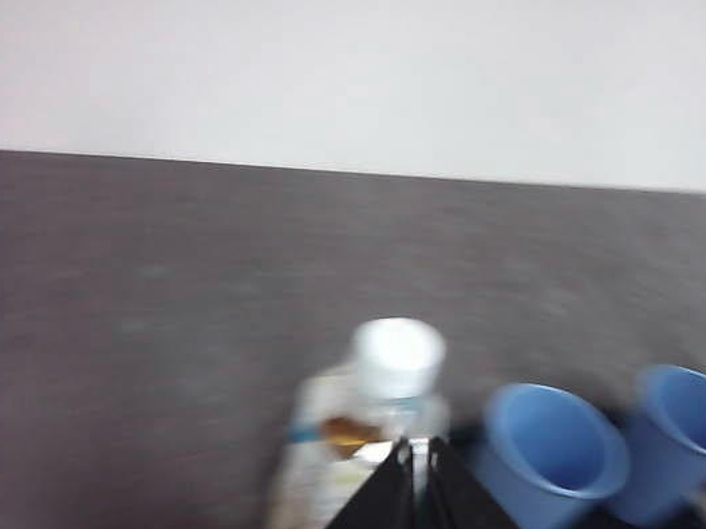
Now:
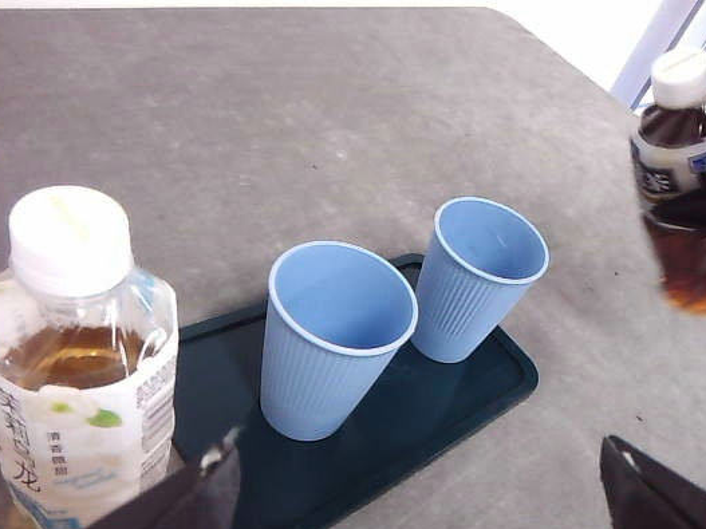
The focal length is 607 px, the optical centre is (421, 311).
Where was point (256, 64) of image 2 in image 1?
[496, 228]
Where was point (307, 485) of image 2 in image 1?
out of view
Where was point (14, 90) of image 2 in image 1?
[317, 230]
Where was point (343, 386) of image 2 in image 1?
[541, 517]
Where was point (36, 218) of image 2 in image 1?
[379, 336]
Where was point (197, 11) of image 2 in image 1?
[456, 182]
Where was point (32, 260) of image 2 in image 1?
[371, 363]
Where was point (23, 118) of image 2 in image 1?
[320, 252]
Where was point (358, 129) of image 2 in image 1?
[576, 290]
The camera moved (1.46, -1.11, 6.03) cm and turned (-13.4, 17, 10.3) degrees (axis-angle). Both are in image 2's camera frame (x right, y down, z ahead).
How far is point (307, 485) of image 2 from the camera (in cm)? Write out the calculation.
Same point in image 1: out of view, so can't triangulate
Depth ~ 37.0 cm
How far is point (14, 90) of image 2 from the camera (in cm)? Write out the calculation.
Same point in image 1: (317, 230)
Lens distortion: small
With the camera's turn undone = (317, 230) rotated by (13.4, -17, -10.3) degrees = (72, 102)
Disparity in x = 72 - 14 = 58 px
Pixels from centre = 72 - 421 = -349 px
Depth = (focal length * move right - pixels from centre * move ahead) / disparity = (607 * 1.46 - (-349) * 6.03) / 58 = (886.22 - (-2104.47)) / 58 = 2990.69 / 58 = 51.6 cm
